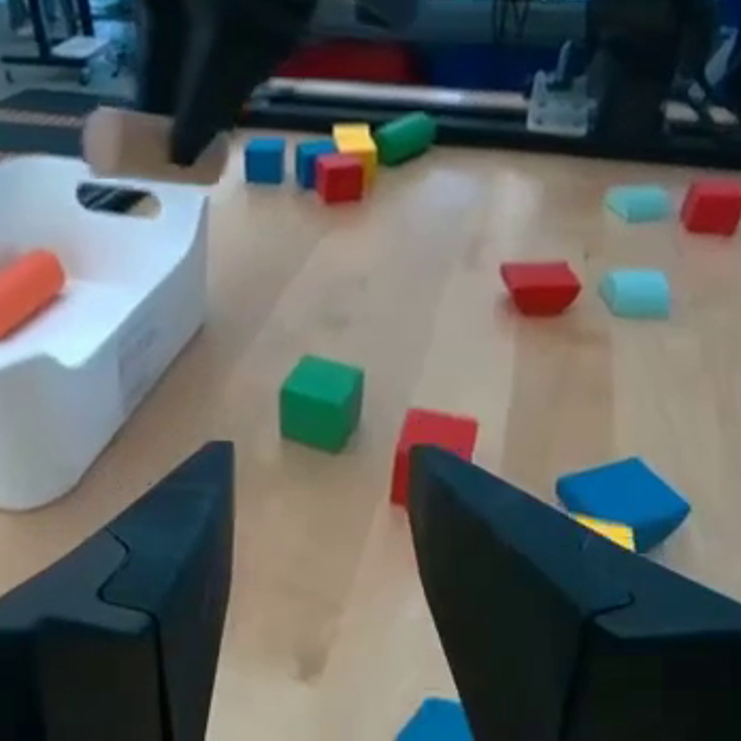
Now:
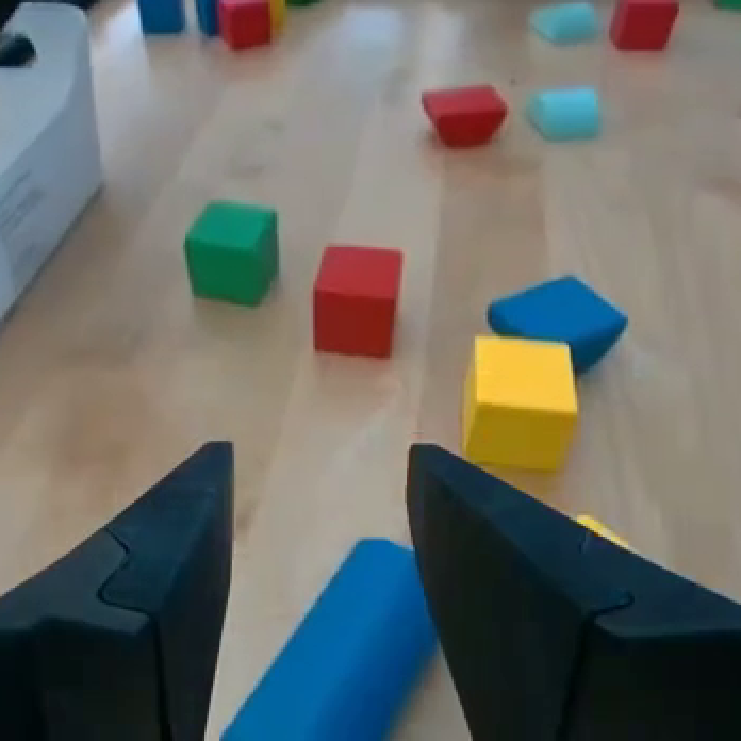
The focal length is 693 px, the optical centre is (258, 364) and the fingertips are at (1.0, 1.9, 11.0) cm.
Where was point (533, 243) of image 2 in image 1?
[601, 421]
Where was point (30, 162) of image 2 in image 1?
[151, 306]
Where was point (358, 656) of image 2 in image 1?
out of view
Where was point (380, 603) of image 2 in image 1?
out of view
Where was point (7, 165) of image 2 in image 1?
[132, 308]
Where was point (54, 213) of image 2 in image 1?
[164, 348]
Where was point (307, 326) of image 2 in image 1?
[386, 482]
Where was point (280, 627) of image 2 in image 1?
out of view
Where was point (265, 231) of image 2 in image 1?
[352, 389]
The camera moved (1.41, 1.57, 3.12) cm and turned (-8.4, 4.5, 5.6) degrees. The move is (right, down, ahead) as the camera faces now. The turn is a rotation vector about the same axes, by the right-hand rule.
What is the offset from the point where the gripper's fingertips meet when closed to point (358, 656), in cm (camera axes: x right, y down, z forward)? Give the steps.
Match in image 1: out of view, so can't triangulate
Depth by eye ≈ 15.5 cm
Right of the camera = (x - centre x) × depth / focal length = (358 - 258) × 15.5 / 693 = 2.2 cm
Down from the camera = (y - centre y) × depth / focal length = (656 - 364) × 15.5 / 693 = 6.5 cm
From the fingertips = (right, down, depth) - fingertips = (2.2, 6.5, 15.5) - (1.0, 1.9, 11.0) = (1.2, 4.6, 4.5) cm
Between the fingers? no
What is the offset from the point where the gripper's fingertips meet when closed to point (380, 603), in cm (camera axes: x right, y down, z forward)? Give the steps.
Match in image 1: out of view, so can't triangulate
Depth by eye ≈ 16.3 cm
Right of the camera = (x - centre x) × depth / focal length = (380 - 258) × 16.3 / 693 = 2.9 cm
Down from the camera = (y - centre y) × depth / focal length = (603 - 364) × 16.3 / 693 = 5.6 cm
From the fingertips = (right, down, depth) - fingertips = (2.9, 5.6, 16.3) - (1.0, 1.9, 11.0) = (1.9, 3.7, 5.3) cm
Between the fingers? no
